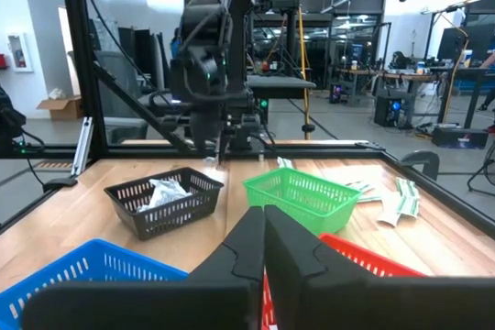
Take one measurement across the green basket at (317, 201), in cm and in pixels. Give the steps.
Actual size: about 17.0 cm
Opposite edges: (244, 181), (349, 217)
Size in pixels = sqrt((349 - 244)^2 + (217 - 181)^2) = 111 px
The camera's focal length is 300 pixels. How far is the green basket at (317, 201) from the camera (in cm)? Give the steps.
Depth = focal length * actual size / size in pixels = 300 * 17.0 / 111 = 45.9 cm
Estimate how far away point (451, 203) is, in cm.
52.6
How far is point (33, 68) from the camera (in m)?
3.826
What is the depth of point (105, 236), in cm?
43.8
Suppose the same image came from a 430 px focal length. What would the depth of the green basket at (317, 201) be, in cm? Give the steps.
Depth = focal length * actual size / size in pixels = 430 * 17.0 / 111 = 65.9 cm
